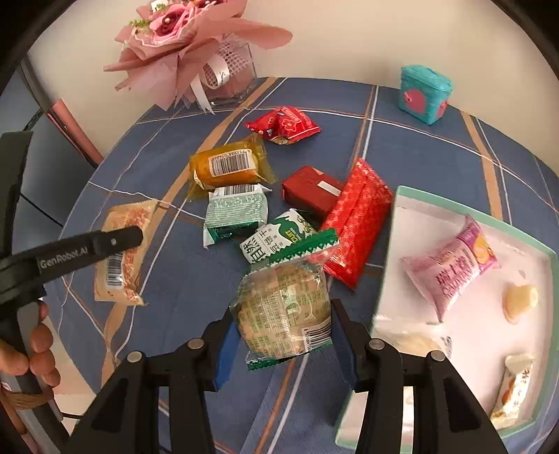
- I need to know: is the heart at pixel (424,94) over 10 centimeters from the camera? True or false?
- true
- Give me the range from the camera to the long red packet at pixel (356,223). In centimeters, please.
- 17.9 centimeters
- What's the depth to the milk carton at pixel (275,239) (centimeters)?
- 18.4 centimeters
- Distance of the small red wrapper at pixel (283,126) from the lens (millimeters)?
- 230 millimeters
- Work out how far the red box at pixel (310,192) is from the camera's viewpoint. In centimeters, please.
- 20.1 centimeters
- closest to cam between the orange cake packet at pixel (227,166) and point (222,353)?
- point (222,353)
